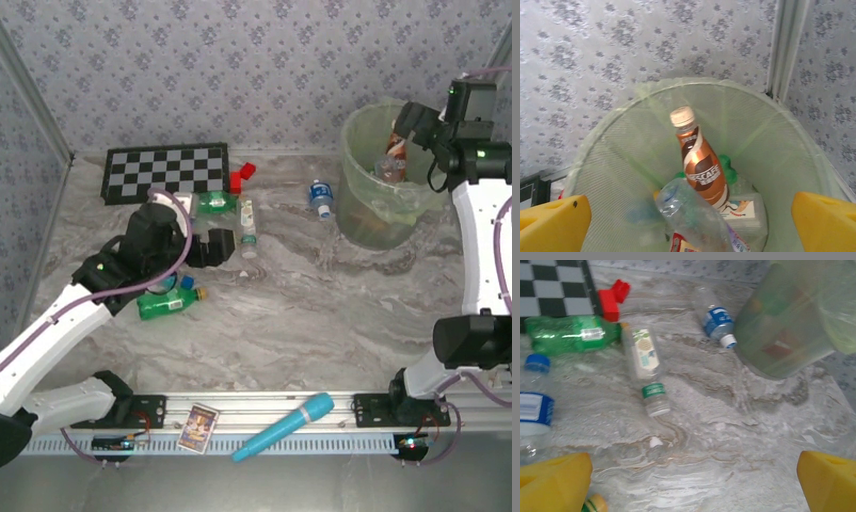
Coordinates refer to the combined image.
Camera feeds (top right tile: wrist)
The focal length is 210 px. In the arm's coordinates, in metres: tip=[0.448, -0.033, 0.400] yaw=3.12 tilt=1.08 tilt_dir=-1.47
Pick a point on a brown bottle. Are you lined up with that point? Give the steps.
Brown bottle: at (701, 168)
Going straight down, the gripper lands at: (729, 247)
Offset right in the image: about -0.025 m
Offset up in the image: about 0.096 m
Image right, in the arm's axes = (cos(yaw), sin(yaw)) = (cos(3.12), sin(3.12)) = (-1.000, 0.022)
Image up, in the arm's axes = (-sin(yaw), cos(yaw)) = (-0.022, -1.000)
Move = offset right * image right + offset up * image up = -0.025 * (-1.000, 0.022) + 0.096 * (-0.022, -1.000) = (0.023, -0.097) m
New position = tip + move = (0.448, -0.033) + (0.023, -0.097) = (0.471, -0.130) m
Length of the move = sqrt(0.023^2 + (-0.097)^2) = 0.100 m
Lined up (within 0.02 m)? 0.100 >= 0.02, so no
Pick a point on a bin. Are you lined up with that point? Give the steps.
Bin: at (620, 158)
Going straight down, the gripper lands at: (729, 247)
Offset right in the image: about -0.135 m
Offset up in the image: about 0.110 m
Image right, in the arm's axes = (cos(yaw), sin(yaw)) = (cos(3.12), sin(3.12)) = (-1.000, 0.022)
Image up, in the arm's axes = (-sin(yaw), cos(yaw)) = (-0.022, -1.000)
Move = offset right * image right + offset up * image up = -0.135 * (-1.000, 0.022) + 0.110 * (-0.022, -1.000) = (0.133, -0.113) m
New position = tip + move = (0.448, -0.033) + (0.133, -0.113) = (0.581, -0.146) m
Length of the move = sqrt(0.133^2 + (-0.113)^2) = 0.175 m
Lined up (within 0.02 m)? 0.175 >= 0.02, so no
